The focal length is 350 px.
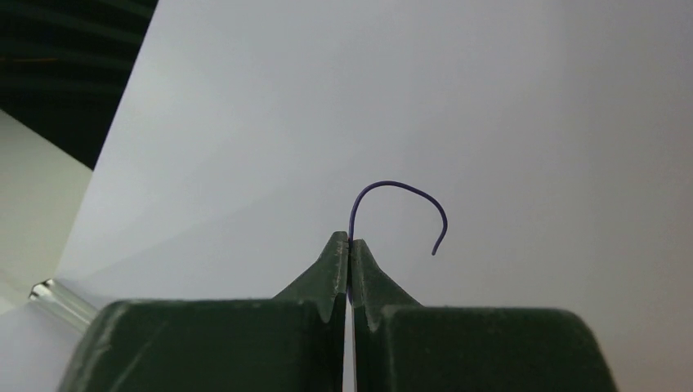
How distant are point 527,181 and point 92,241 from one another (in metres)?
0.69

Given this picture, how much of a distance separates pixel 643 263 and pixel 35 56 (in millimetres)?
2114

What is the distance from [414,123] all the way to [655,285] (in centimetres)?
36.8

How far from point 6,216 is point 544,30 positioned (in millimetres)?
1416

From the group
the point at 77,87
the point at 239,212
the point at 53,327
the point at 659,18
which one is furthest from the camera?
the point at 77,87

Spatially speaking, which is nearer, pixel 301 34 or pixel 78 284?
pixel 301 34

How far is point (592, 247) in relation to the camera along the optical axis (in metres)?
0.45

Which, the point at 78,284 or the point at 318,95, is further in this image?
the point at 78,284

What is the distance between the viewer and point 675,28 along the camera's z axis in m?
0.38

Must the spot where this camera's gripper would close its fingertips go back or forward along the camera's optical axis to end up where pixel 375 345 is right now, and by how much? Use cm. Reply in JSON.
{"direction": "back", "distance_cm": 10.2}

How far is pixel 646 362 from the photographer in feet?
1.53

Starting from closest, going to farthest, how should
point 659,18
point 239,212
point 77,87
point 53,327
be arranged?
point 659,18 < point 239,212 < point 53,327 < point 77,87

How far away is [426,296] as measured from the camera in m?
0.51

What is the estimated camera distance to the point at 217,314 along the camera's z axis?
0.03 m

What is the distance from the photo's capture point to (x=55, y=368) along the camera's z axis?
1.774 feet

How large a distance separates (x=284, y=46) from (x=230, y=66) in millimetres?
82

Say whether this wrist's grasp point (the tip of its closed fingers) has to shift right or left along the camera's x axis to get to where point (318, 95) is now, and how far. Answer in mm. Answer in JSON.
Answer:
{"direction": "left", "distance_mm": 45}

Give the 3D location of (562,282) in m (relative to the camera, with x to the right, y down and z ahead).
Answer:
(0.278, 0.109, 0.464)

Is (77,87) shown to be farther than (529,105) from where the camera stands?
Yes

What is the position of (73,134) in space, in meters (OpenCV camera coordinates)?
(-1.183, -0.277, 1.475)

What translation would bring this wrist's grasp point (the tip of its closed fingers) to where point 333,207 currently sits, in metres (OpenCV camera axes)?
(-0.027, -0.007, 0.349)

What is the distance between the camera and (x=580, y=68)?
40.4cm

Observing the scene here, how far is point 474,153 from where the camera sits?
0.45 m

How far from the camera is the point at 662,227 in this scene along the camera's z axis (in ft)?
1.40

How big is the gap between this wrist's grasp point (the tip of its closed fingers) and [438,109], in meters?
0.34

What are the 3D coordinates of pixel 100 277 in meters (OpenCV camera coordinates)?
(-0.437, 0.135, 0.606)
